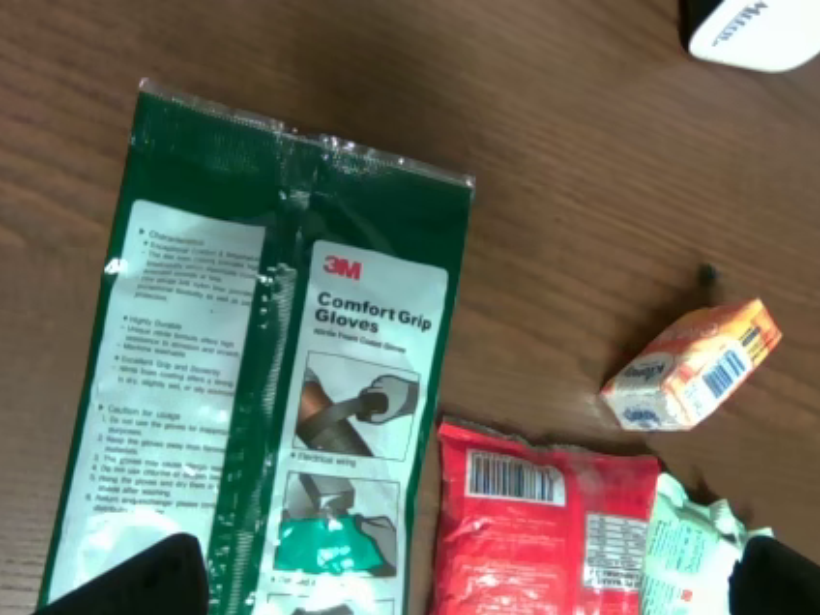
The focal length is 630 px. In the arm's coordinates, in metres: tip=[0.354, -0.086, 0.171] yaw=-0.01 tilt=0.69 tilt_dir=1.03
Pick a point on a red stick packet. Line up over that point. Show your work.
Red stick packet: at (544, 521)
Where the gripper would land: (297, 484)
Error right in the image ~ 0.100 m
Error up in the image ~ -0.015 m
Image right, in the arm's axes = (cos(yaw), sin(yaw)) = (cos(-0.01), sin(-0.01)) = (1.000, -0.010)
Image up, in the arm's axes = (-sin(yaw), cos(yaw)) = (0.010, 1.000)
Move = error right * image right + error up * image up = 0.100 * (1.000, -0.010) + (-0.015) * (0.010, 1.000) = (0.100, -0.016) m
New position = tip + move = (0.354, -0.086) + (0.100, -0.016) = (0.454, -0.102) m
Length of the move = sqrt(0.100**2 + (-0.016)**2) = 0.101 m
Lined up to begin with (within 0.02 m)? 0.101 >= 0.02, so no
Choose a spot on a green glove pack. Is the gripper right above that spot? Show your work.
Green glove pack: at (287, 250)
Where the gripper would land: (297, 484)
Error right in the image ~ -0.008 m
Error up in the image ~ 0.094 m
Image right, in the arm's axes = (cos(yaw), sin(yaw)) = (cos(-0.01), sin(-0.01)) = (1.000, -0.010)
Image up, in the arm's axes = (-sin(yaw), cos(yaw)) = (0.010, 1.000)
Move = error right * image right + error up * image up = -0.008 * (1.000, -0.010) + 0.094 * (0.010, 1.000) = (-0.007, 0.094) m
New position = tip + move = (0.354, -0.086) + (-0.007, 0.094) = (0.347, 0.008) m
Length of the move = sqrt((-0.007)**2 + 0.094**2) = 0.094 m
Lined up (within 0.02 m)? 0.094 >= 0.02, so no
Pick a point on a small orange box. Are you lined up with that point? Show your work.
Small orange box: at (702, 356)
Where the gripper would land: (297, 484)
Error right in the image ~ 0.168 m
Error up in the image ~ 0.056 m
Image right, in the arm's axes = (cos(yaw), sin(yaw)) = (cos(-0.01), sin(-0.01)) = (1.000, -0.010)
Image up, in the arm's axes = (-sin(yaw), cos(yaw)) = (0.010, 1.000)
Move = error right * image right + error up * image up = 0.168 * (1.000, -0.010) + 0.056 * (0.010, 1.000) = (0.169, 0.054) m
New position = tip + move = (0.354, -0.086) + (0.169, 0.054) = (0.523, -0.032) m
Length of the move = sqrt(0.169**2 + 0.054**2) = 0.177 m
Lined up (within 0.02 m)? 0.177 >= 0.02, so no
